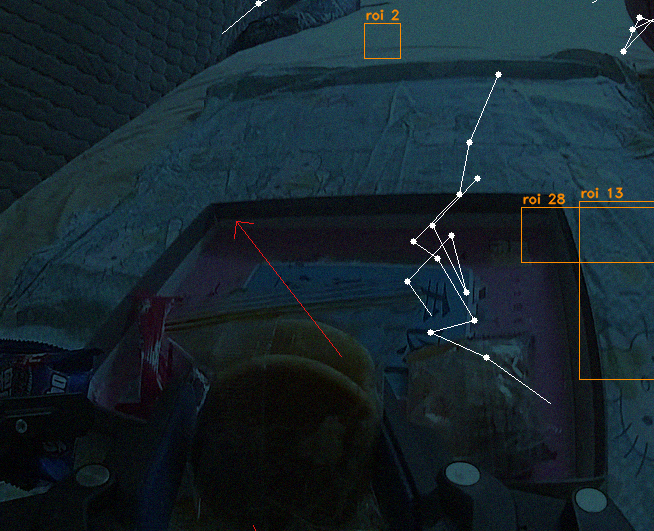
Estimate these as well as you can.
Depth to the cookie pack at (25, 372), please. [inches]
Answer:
6.1 inches.
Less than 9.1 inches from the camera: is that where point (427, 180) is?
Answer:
No.
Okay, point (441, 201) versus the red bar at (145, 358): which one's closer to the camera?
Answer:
The red bar at (145, 358).
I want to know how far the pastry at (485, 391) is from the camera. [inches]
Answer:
6.7 inches.
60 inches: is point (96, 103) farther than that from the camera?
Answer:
No.
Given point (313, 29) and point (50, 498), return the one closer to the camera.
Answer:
Point (50, 498).
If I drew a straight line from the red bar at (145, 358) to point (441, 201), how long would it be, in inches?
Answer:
9.5 inches.
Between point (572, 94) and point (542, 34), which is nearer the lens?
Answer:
Point (572, 94).
